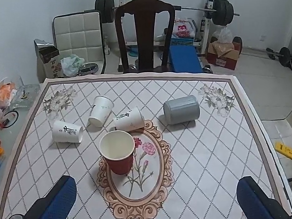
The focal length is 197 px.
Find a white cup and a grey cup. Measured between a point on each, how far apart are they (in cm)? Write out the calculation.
White cup: pixel (128, 119), depth: about 60.0 cm
Grey cup: pixel (182, 110), depth: about 61.8 cm
Gap in the image plane: about 16.8 cm
Depth gap = 61.8 - 60.0 = 1.8 cm
Total distance = sqrt(gap in the image plane^2 + depth gap^2) = sqrt(16.8^2 + 1.8^2) = 16.9 cm
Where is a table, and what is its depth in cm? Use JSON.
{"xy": [221, 103], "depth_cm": 74.9}
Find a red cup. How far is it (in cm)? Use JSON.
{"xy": [118, 152], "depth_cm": 47.7}
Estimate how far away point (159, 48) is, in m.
2.398
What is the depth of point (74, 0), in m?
1.646
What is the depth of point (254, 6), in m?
2.112
